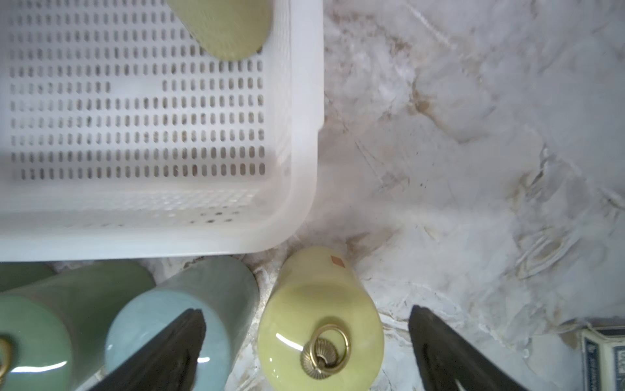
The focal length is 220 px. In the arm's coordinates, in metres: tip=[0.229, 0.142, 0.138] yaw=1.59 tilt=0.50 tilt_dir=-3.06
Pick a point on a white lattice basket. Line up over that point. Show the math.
White lattice basket: pixel (159, 143)
Going straight down, the gripper lands at: (311, 287)
Offset right in the image ≈ -0.154 m
Offset up in the image ≈ 0.102 m
Image right, in the arm's axes = (cos(yaw), sin(yaw)) = (cos(1.59), sin(1.59)) = (-0.019, 1.000)
Image up, in the arm's axes = (-sin(yaw), cos(yaw)) = (-1.000, -0.019)
Move = offset right * image right + offset up * image up = -0.154 * (-0.019, 1.000) + 0.102 * (-1.000, -0.019) = (-0.099, -0.156) m
New position = tip + move = (0.229, 0.142) + (-0.099, -0.156) = (0.130, -0.014) m
Length of the move = sqrt((-0.099)^2 + (-0.156)^2) = 0.185 m
Lined up before moving (within 0.02 m)? 0.185 >= 0.02, so no
